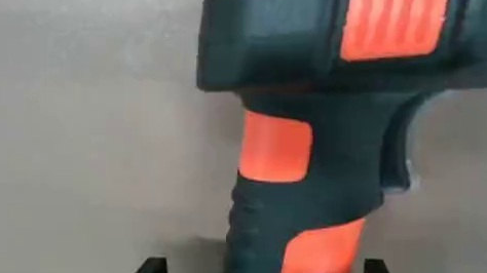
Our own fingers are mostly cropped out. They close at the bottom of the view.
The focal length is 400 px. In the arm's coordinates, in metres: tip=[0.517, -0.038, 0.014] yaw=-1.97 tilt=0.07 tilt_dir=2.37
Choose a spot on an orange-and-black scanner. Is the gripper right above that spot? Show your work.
Orange-and-black scanner: pixel (333, 43)
Where the gripper would land: (267, 270)
Offset right in the picture: about 0.021 m
Offset up in the picture: about 0.084 m
Picture right, in the arm's axes = (cos(yaw), sin(yaw)) = (cos(-1.97), sin(-1.97)) = (-0.389, -0.921)
Picture up, in the arm's axes = (-sin(yaw), cos(yaw)) = (0.921, -0.389)
Move = offset right * picture right + offset up * picture up = 0.021 * (-0.389, -0.921) + 0.084 * (0.921, -0.389) = (0.069, -0.052) m
Target = tip + move = (0.517, -0.038) + (0.069, -0.052) = (0.586, -0.090) m
Length of the move = sqrt(0.069^2 + (-0.052)^2) = 0.086 m
Lined up (within 0.02 m)? 0.086 >= 0.02, so no
